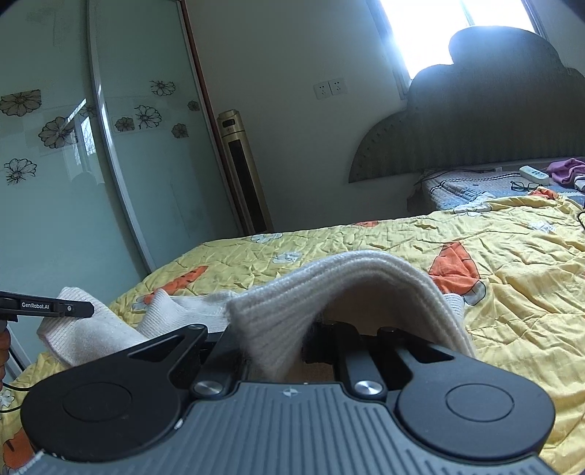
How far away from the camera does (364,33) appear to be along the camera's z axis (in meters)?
1.130

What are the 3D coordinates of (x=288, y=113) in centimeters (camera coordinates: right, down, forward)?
(-0.1, -75.3, 143.5)

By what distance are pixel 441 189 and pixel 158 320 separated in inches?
41.46

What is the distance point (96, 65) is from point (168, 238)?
3.068ft

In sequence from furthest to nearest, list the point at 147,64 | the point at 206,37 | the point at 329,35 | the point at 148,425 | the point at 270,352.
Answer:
the point at 206,37
the point at 329,35
the point at 147,64
the point at 270,352
the point at 148,425

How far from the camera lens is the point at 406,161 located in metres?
1.308

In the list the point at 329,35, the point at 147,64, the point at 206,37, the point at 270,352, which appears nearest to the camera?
the point at 270,352

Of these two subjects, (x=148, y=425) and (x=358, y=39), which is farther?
(x=358, y=39)

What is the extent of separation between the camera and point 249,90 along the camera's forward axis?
4.750ft

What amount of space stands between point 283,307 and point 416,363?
0.138ft

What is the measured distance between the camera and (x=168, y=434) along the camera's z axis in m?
0.039

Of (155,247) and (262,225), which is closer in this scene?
(155,247)

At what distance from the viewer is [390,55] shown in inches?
44.91

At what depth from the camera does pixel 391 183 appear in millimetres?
1391

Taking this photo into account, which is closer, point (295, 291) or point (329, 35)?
point (295, 291)

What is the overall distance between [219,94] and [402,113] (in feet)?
3.622

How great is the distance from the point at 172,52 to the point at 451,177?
1.696 meters

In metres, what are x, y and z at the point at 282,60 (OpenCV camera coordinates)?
(-0.033, -1.074, 1.323)

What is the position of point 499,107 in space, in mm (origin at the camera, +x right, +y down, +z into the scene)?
(1123, -731, 980)

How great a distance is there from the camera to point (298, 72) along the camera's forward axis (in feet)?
4.371

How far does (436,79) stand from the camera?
3.499ft

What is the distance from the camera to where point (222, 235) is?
162.9cm

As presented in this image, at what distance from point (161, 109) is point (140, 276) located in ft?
2.844
